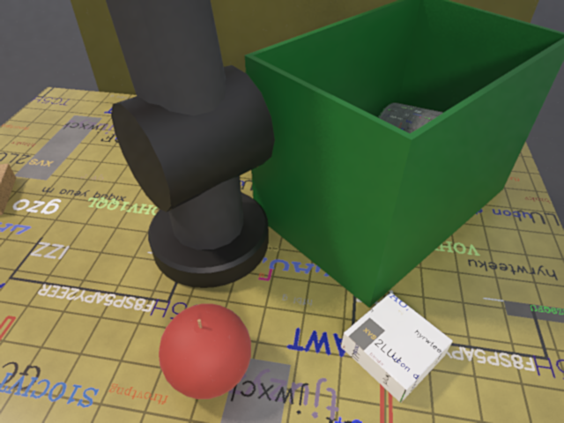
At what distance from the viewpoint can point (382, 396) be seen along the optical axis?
15.79 inches

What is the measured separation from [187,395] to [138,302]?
0.144m

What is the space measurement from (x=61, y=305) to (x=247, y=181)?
28.9cm

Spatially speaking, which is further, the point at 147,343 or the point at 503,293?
the point at 503,293

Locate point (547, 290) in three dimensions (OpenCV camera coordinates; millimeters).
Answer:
(303, 90, 489)

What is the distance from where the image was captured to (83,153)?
678 millimetres

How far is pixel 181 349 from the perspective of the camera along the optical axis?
357 mm

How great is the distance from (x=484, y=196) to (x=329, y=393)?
334 mm

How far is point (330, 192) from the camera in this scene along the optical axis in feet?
1.400

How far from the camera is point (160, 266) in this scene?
0.492m

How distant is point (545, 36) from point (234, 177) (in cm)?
38.4

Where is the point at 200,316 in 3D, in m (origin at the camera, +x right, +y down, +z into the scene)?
(-0.071, 0.092, 0.375)

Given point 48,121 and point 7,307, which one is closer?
point 7,307

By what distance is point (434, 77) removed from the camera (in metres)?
0.611

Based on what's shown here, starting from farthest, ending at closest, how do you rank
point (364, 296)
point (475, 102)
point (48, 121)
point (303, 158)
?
point (48, 121) > point (364, 296) > point (303, 158) > point (475, 102)

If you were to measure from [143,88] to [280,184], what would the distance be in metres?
0.186

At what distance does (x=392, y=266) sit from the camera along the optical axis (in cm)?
45.0

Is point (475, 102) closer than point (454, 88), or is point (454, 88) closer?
point (475, 102)

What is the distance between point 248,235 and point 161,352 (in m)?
0.173

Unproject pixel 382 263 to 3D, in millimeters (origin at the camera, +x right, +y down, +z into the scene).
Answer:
(98, 52, 422)

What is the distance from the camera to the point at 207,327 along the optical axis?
36.6 centimetres

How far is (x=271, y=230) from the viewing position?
55.7 cm

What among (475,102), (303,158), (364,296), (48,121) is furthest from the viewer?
(48,121)
